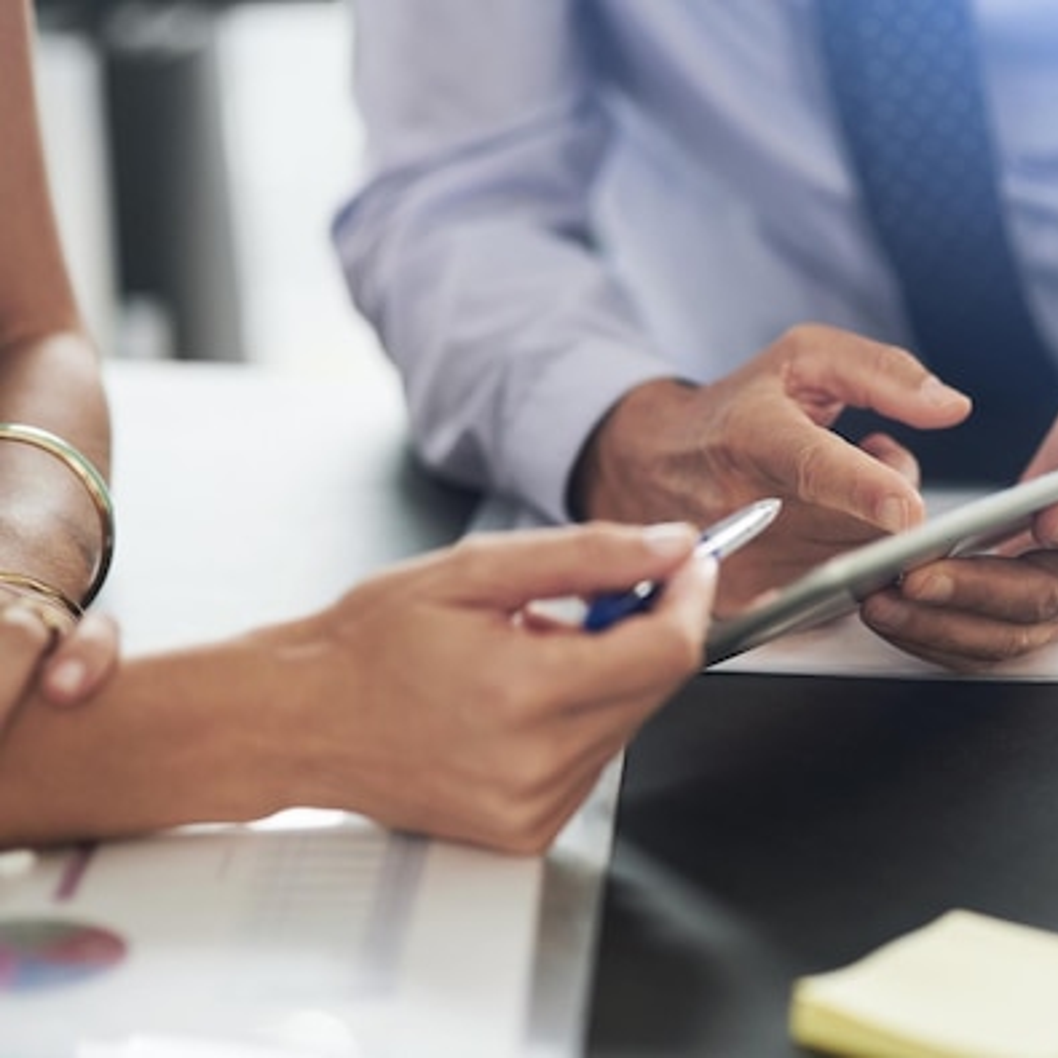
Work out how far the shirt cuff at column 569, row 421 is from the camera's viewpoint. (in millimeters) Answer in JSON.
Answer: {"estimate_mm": 1689}
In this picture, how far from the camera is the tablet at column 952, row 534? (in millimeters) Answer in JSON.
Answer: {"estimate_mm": 1272}
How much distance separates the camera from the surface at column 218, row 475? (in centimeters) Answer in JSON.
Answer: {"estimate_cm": 175.6}
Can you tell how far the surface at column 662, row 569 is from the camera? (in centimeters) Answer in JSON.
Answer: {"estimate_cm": 126.4}
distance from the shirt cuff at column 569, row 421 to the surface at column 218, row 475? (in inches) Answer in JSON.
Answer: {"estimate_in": 7.4}
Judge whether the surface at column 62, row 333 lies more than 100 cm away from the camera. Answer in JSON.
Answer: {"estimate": true}
